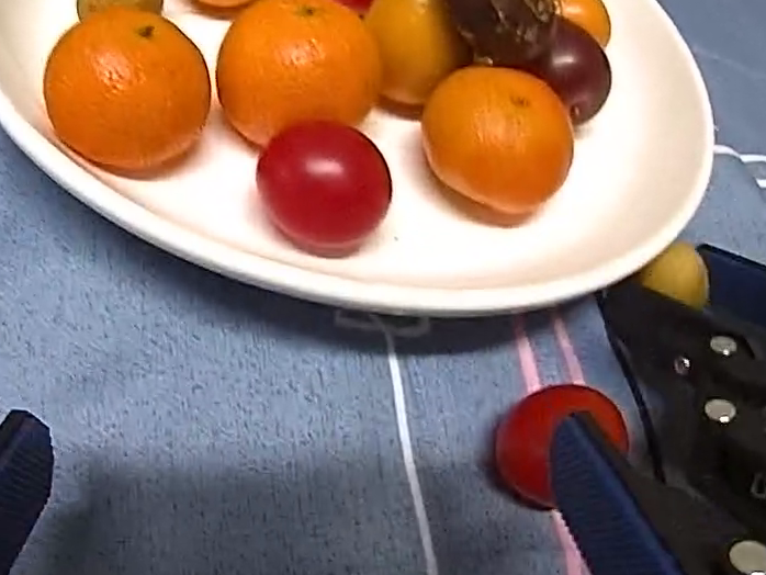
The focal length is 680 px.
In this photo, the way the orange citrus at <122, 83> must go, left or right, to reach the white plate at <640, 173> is right.
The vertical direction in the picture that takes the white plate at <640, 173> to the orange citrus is up.
